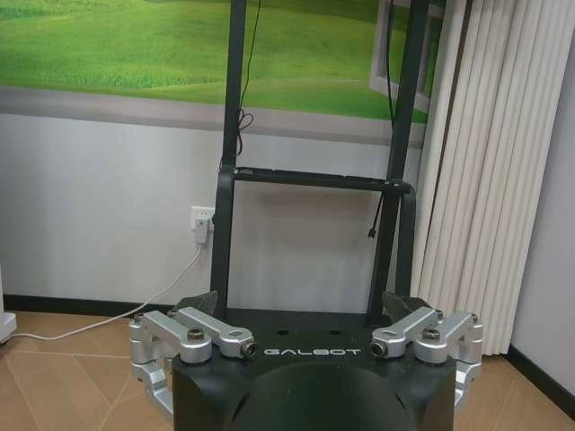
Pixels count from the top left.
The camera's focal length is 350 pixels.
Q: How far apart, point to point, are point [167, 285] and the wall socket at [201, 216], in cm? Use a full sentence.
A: The estimated distance from the wall socket at [201, 216] to point [167, 285] is 28.7cm.
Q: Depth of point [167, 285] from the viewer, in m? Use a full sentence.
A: The range from the camera to point [167, 285] is 1.263m.
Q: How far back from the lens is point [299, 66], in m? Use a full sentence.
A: The camera is separated from point [299, 66] by 1.126m.
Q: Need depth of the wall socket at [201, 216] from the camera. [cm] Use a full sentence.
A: From where the picture was taken, the wall socket at [201, 216] is about 120.5cm away.
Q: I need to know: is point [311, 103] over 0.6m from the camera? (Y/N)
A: Y
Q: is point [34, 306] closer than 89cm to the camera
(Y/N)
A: N
